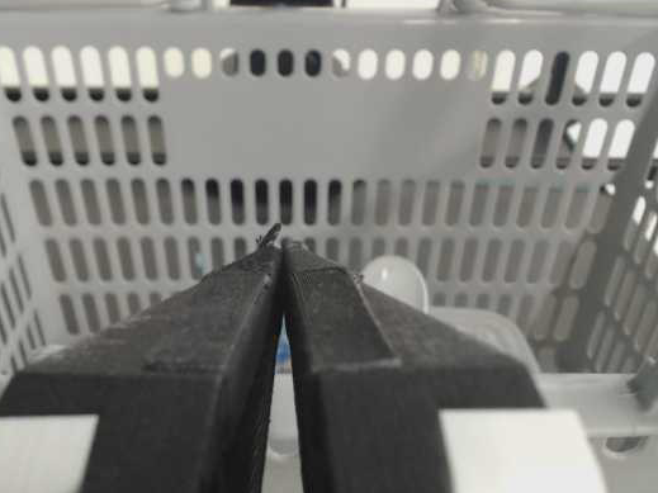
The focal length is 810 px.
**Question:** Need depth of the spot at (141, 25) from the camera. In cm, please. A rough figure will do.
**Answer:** 41 centimeters

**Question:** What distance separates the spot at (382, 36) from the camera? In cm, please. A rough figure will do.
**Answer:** 42 centimeters

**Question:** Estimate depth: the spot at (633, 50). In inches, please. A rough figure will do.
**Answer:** 17 inches

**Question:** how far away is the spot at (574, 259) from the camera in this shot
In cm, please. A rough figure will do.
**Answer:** 55 centimeters

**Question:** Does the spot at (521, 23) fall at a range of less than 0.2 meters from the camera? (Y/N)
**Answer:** N

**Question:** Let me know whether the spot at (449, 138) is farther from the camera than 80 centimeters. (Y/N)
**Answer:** N

